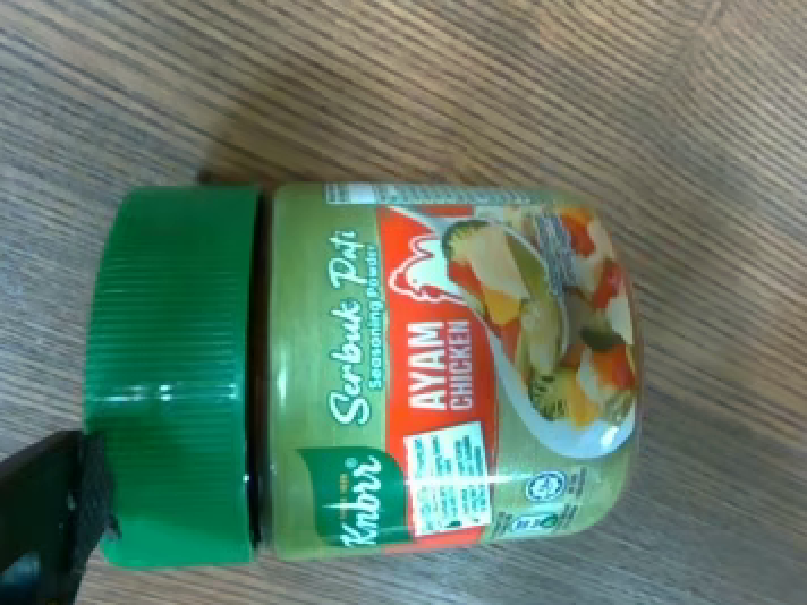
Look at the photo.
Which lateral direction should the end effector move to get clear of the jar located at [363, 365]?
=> right
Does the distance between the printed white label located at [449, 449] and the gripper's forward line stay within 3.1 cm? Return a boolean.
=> true
